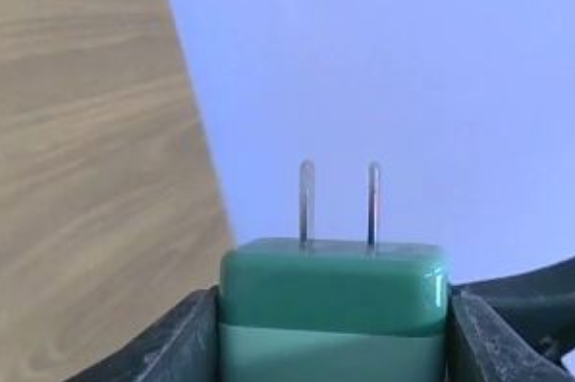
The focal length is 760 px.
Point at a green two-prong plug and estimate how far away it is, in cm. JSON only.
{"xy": [332, 369], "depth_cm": 12.9}
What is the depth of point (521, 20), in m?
0.59
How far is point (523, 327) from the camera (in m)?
0.22
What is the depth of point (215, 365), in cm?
13.5
